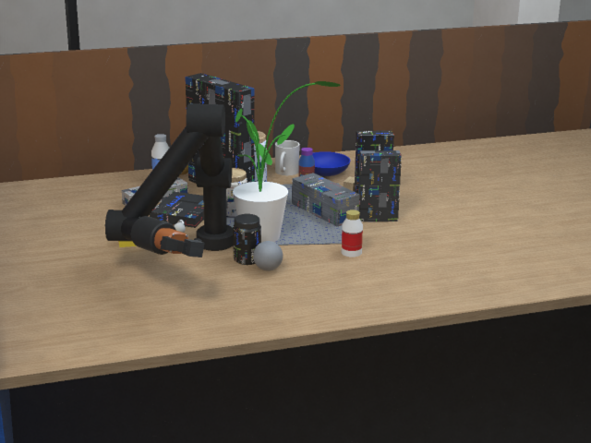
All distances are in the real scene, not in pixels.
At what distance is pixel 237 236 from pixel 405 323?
443 mm

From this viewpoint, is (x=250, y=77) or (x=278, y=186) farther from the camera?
(x=250, y=77)

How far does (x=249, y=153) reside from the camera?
8.607ft

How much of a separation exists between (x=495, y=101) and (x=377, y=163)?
93.8 centimetres

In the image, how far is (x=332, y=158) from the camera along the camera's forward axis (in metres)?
2.897

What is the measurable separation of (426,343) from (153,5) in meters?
2.646

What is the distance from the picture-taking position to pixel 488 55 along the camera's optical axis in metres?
3.194

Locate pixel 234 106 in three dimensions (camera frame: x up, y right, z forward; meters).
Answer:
(0.289, -0.155, 2.556)

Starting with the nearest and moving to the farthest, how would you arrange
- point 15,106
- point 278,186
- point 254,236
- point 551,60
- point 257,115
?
point 254,236 < point 278,186 < point 15,106 < point 257,115 < point 551,60

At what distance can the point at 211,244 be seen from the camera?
235.0 cm

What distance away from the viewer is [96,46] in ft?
17.077

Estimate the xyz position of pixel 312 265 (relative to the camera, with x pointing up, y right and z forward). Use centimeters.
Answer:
(-9.9, 3.9, 230.2)

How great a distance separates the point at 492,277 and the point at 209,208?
0.660 meters

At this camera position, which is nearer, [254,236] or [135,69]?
[254,236]

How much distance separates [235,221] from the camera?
7.455 ft

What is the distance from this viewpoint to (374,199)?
98.87 inches

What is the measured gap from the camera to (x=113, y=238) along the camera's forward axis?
2201 millimetres
